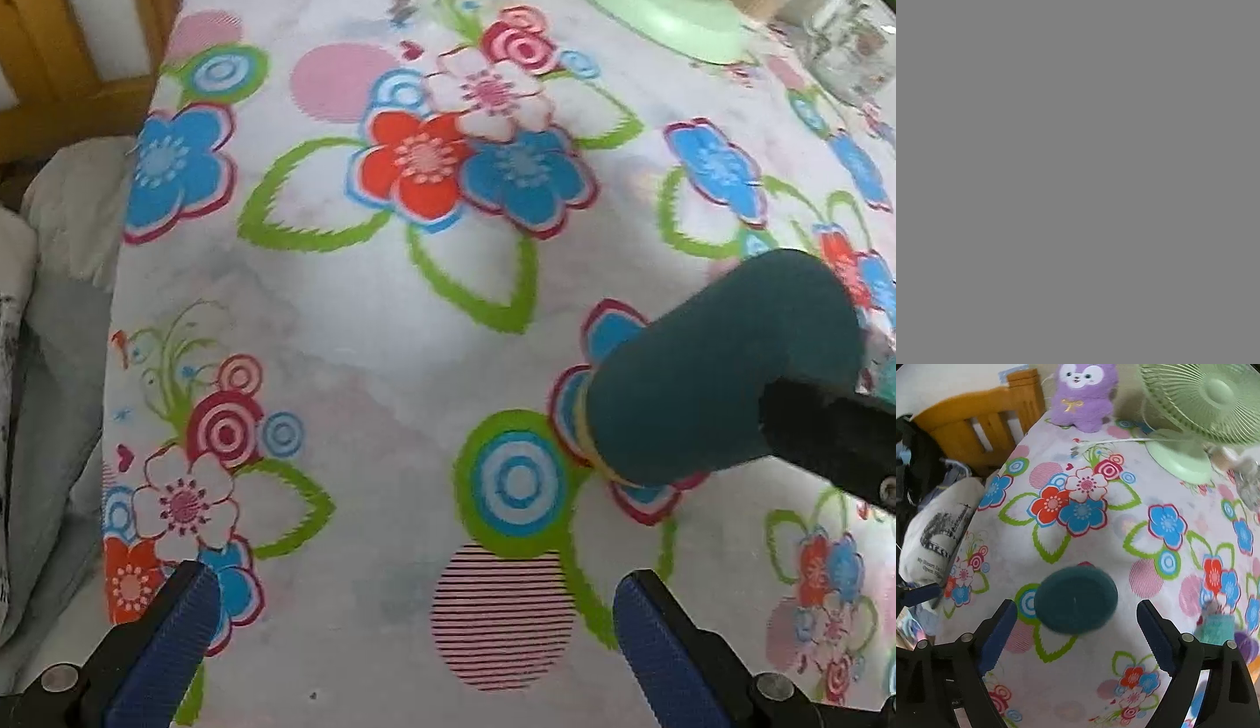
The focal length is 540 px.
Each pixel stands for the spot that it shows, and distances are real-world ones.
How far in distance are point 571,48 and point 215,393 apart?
0.294 metres

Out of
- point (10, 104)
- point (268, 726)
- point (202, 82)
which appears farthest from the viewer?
point (10, 104)

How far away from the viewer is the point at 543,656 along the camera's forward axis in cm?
18.2

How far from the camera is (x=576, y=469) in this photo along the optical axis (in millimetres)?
209

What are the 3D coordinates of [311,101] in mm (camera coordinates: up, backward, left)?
(133, -242, 66)

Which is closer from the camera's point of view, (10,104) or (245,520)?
(245,520)

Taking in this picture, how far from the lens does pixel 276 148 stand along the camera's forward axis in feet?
0.750

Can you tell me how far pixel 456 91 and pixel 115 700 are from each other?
28.9 cm

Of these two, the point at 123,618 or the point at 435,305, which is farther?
the point at 435,305

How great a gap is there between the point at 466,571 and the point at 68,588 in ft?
0.863

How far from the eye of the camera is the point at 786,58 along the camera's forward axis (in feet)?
1.285

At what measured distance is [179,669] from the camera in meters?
0.080

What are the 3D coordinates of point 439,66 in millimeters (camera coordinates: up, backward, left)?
(166, -267, 2)

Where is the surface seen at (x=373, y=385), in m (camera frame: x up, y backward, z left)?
(-0.008, -0.203, 0.028)

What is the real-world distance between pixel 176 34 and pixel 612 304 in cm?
28.6

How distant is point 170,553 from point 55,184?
0.392 meters

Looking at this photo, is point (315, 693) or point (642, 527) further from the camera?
point (642, 527)

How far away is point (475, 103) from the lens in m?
0.262

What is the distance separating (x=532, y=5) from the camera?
1.013 feet

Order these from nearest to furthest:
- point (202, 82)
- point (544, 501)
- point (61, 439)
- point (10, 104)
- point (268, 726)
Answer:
point (268, 726) < point (544, 501) < point (202, 82) < point (61, 439) < point (10, 104)

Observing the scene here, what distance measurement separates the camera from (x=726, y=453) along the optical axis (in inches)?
5.76

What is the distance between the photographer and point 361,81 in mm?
252

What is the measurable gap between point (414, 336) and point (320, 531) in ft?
0.274
